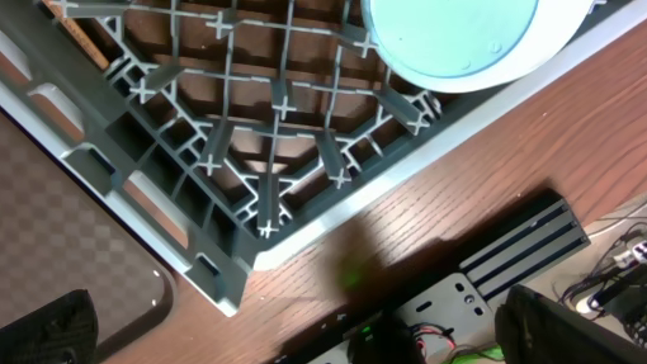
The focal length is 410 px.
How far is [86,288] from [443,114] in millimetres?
338

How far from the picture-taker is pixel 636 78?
1.102 feet

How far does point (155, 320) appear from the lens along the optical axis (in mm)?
373

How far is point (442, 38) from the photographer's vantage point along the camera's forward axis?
8.47 inches

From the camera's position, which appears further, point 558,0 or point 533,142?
point 533,142

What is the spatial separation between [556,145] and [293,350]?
1.002 ft

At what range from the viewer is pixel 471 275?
0.366 m

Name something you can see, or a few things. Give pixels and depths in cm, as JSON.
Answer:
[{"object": "light-blue bowl", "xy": [459, 10], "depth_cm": 20.6}]

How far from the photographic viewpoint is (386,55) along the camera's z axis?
0.230m

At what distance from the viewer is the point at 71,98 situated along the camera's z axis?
233 millimetres

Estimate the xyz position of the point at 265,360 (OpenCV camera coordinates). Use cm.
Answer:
(-5.9, 18.2, 41.8)

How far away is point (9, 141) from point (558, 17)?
368mm

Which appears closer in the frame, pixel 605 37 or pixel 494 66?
pixel 494 66

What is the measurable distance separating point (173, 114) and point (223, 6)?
8.5 centimetres

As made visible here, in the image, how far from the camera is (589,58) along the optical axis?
1.067 feet

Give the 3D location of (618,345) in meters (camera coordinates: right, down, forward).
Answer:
(0.047, 0.026, 0.070)

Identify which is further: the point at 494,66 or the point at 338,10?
the point at 338,10

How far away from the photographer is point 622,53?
12.86 inches
